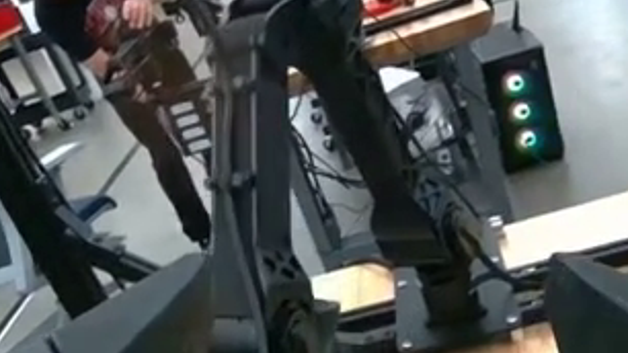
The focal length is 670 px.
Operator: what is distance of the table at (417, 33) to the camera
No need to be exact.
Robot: around 179 cm
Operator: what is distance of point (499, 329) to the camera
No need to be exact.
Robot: around 64 cm
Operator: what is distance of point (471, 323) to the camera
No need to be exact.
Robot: around 66 cm
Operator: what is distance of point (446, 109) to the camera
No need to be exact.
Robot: around 264 cm
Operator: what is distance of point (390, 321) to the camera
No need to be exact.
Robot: around 73 cm
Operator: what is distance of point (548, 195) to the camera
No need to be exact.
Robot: around 237 cm
